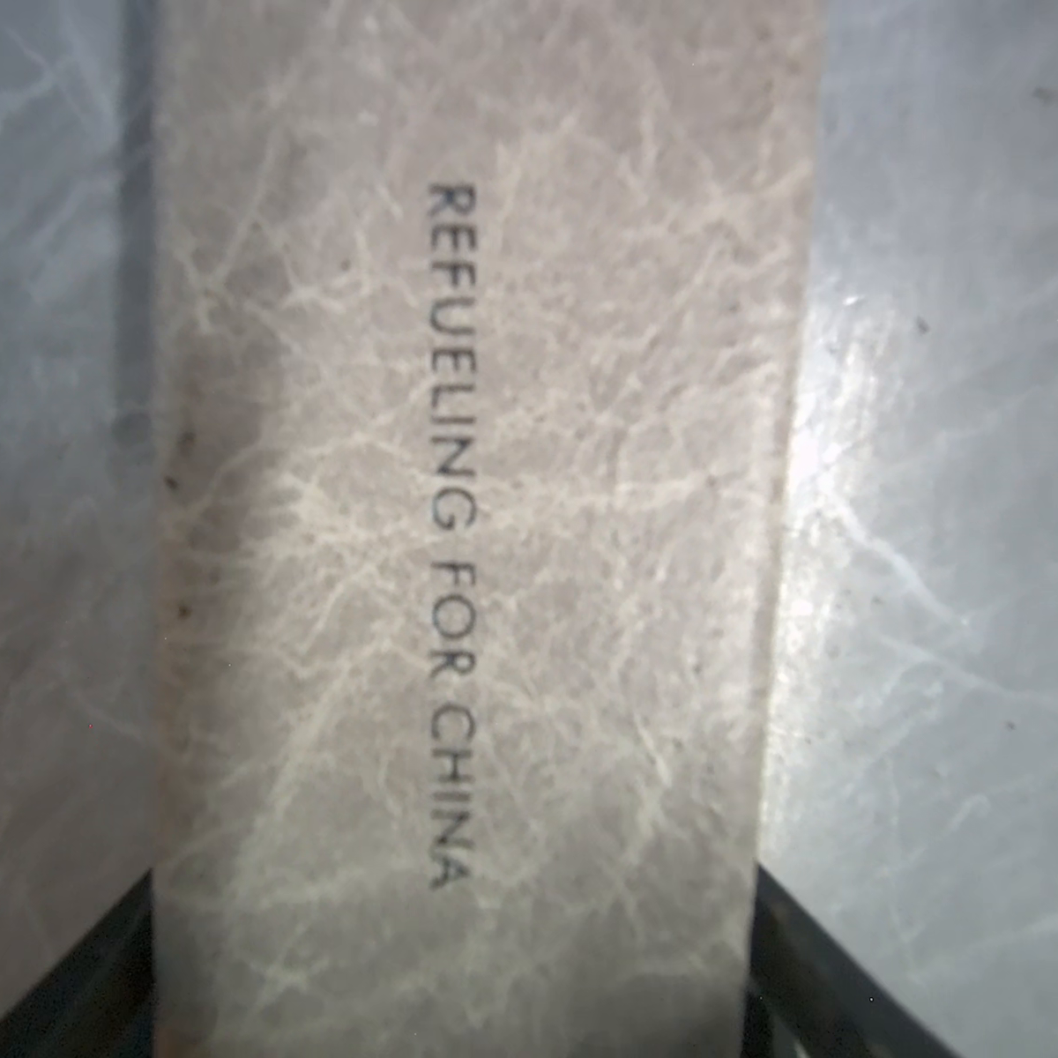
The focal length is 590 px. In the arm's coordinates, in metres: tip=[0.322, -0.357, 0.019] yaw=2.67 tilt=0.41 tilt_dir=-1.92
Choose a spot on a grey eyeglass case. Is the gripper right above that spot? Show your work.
Grey eyeglass case: pixel (591, 411)
Spot straight below the gripper: (460, 844)
Error right in the image: about 0.015 m
Error up in the image: about 0.063 m
Image right, in the arm's axes = (cos(yaw), sin(yaw)) = (cos(2.67), sin(2.67)) = (-0.891, 0.454)
Image up, in the arm's axes = (-sin(yaw), cos(yaw)) = (-0.454, -0.891)
Move = error right * image right + error up * image up = 0.015 * (-0.891, 0.454) + 0.063 * (-0.454, -0.891) = (-0.042, -0.049) m
Target = tip + move = (0.322, -0.357) + (-0.042, -0.049) = (0.280, -0.406) m
Distance to move = sqrt((-0.042)^2 + (-0.049)^2) = 0.065 m
Lined up (within 0.02 m)? 0.065 >= 0.02, so no
